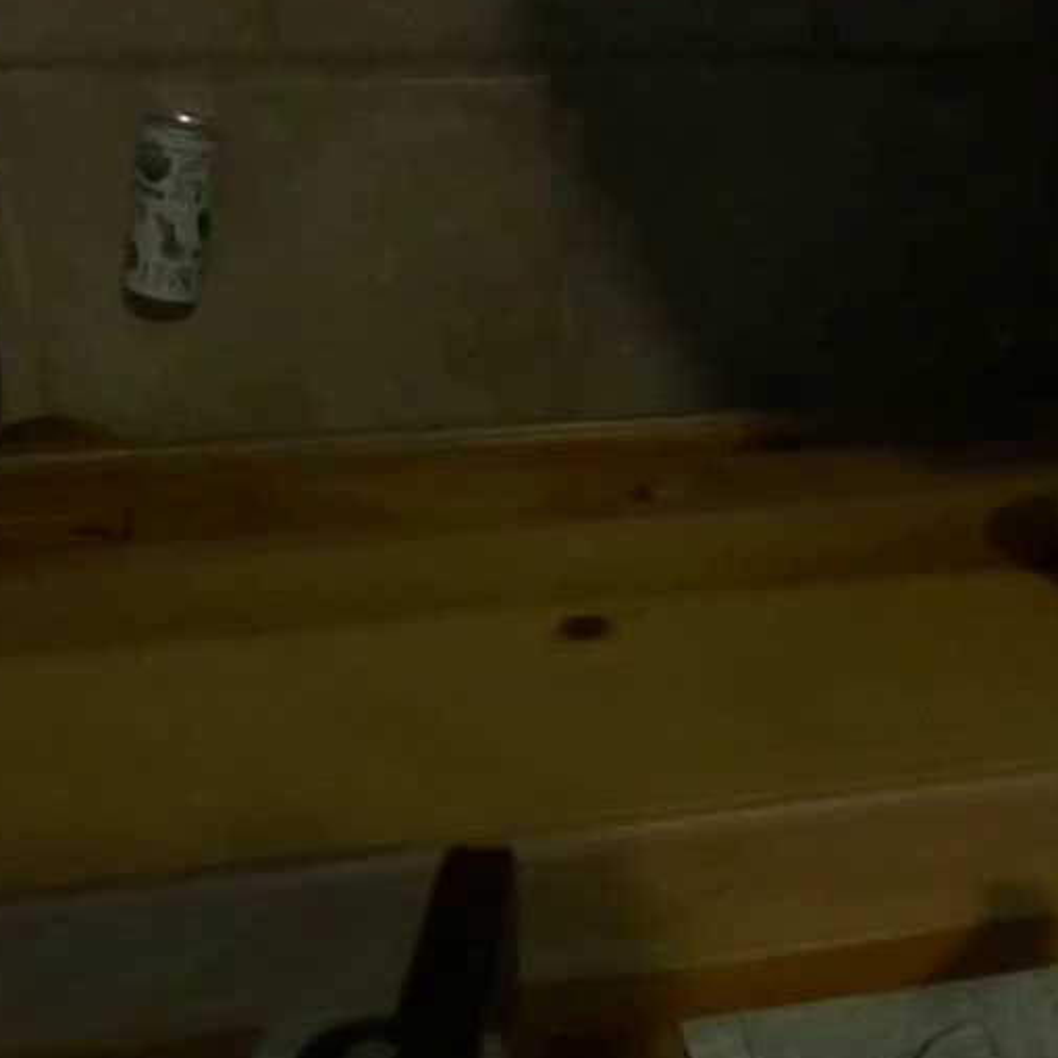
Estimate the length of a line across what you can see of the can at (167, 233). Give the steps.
Physical size ≈ 10.6 cm
Edges: (162, 307), (178, 110)
Size in the image = √((178 − 162)² + (307 − 110)²) = 198 px
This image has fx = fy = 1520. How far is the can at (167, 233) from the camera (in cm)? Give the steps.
Depth = focal length × physical size ÷ size in the image = 1520 × 10.6 ÷ 198 = 81.4 cm
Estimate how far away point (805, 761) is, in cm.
24.1
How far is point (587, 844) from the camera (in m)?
0.224
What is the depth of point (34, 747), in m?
0.246
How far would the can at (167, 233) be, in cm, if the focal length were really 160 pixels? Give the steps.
Depth = focal length × physical size ÷ size in the image = 160 × 10.6 ÷ 198 = 8.6 cm
